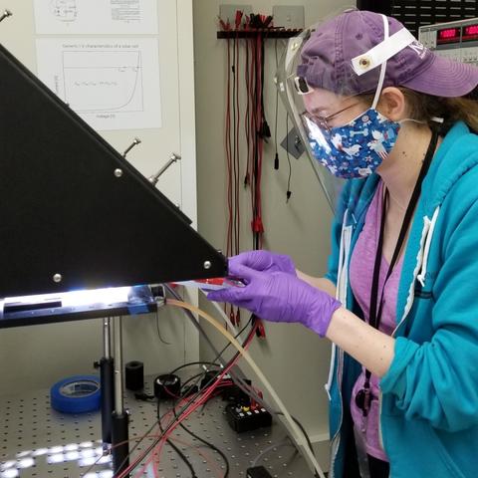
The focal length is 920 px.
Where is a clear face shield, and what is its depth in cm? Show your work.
Location: (340, 103)
Endpoints: (334, 210), (346, 13)
Size in pixels = √((346 - 334)² + (210 - 13)²) = 197 px
True size ≈ 30.9 cm
Distance from the camera = focal length × true size / size in pixels = 920 × 30.9 / 197 = 144.3 cm
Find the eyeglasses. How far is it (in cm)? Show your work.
Location: (325, 119)
Endpoints: (301, 116), (358, 104)
Size in pixels = √((358 - 301)² + (116 - 104)²) = 58 px
True size ≈ 9.2 cm
Distance from the camera = focal length × true size / size in pixels = 920 × 9.2 / 58 = 145.9 cm
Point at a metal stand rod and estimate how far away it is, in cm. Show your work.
Location: (107, 382)
Endpoints: (107, 318), (107, 442)
Size in pixels = 442 - 318 = 124 px
True size ≈ 19.2 cm
Distance from the camera = focal length × true size / size in pixels = 920 × 19.2 / 124 = 142.5 cm
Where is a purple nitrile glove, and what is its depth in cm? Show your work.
Location: (280, 298)
Endpoints: (209, 293), (333, 313)
Size in pixels = √((333 - 209)² + (313 - 293)²) = 126 px
True size ≈ 18.6 cm
Distance from the camera = focal length × true size / size in pixels = 920 × 18.6 / 126 = 135.8 cm
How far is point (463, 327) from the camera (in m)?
1.26
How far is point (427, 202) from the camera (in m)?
1.37
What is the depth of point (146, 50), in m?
1.89
